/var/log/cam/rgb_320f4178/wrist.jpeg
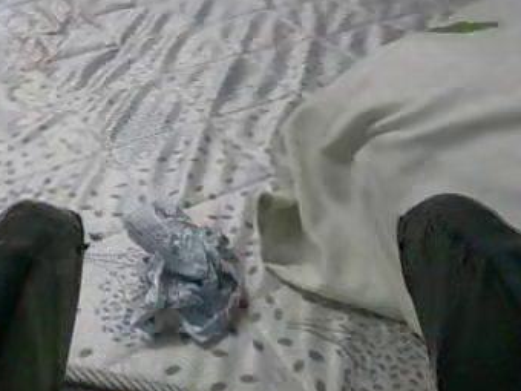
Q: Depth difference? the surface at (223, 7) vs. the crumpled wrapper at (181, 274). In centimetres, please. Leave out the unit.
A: 39.8
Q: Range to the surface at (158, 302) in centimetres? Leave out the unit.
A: 35.0
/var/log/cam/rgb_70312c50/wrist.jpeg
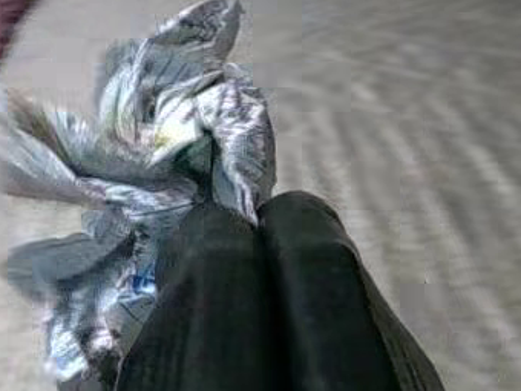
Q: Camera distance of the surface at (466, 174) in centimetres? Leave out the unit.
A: 65.0
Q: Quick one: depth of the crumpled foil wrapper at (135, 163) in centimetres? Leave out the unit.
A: 12.1
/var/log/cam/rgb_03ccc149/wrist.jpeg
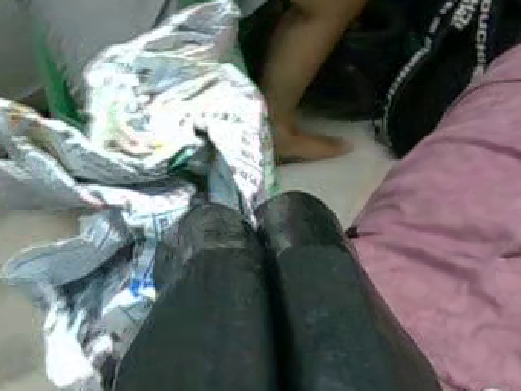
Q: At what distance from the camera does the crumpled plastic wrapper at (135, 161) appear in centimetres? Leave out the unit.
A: 11.5
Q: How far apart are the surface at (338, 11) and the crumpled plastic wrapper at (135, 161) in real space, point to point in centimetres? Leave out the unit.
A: 100.6
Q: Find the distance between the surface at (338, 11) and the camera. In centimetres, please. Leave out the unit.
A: 106.2
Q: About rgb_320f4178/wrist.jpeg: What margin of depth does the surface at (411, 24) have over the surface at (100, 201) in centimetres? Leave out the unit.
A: 27.2
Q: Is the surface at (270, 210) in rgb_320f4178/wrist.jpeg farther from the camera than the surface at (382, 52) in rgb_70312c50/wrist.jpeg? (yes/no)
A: no
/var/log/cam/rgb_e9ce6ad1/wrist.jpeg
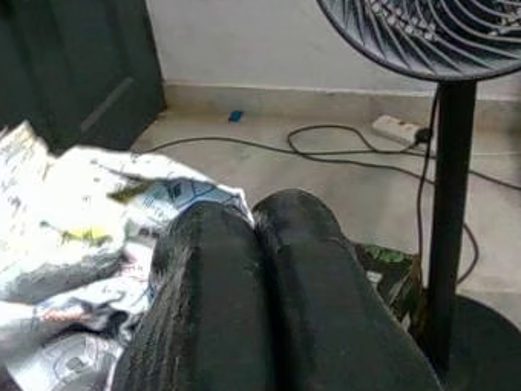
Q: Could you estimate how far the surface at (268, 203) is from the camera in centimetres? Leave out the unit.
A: 10.1
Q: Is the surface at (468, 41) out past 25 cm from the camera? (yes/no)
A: yes
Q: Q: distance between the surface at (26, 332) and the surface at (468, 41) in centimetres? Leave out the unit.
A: 49.7
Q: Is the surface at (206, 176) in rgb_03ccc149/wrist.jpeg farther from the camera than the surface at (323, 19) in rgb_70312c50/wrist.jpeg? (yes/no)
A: no
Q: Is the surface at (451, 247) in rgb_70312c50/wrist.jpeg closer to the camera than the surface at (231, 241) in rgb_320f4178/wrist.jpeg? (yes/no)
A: no
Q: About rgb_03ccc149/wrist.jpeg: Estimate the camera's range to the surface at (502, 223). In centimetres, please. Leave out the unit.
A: 51.9
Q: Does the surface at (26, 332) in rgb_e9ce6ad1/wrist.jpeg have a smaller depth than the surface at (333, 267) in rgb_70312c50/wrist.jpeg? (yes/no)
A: no
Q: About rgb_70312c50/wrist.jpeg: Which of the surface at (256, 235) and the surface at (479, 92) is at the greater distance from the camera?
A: surface at (479, 92)
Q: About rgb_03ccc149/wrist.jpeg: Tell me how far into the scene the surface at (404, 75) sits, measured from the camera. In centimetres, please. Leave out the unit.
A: 121.4
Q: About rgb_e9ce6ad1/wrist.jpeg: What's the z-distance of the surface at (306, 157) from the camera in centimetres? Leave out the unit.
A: 137.4
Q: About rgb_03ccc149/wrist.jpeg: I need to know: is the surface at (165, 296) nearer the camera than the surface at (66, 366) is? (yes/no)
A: yes
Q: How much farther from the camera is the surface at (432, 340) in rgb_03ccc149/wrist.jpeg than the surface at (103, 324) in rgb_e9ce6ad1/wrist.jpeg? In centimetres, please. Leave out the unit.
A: 33.4
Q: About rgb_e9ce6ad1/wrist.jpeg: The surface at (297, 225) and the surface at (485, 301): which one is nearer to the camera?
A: surface at (297, 225)
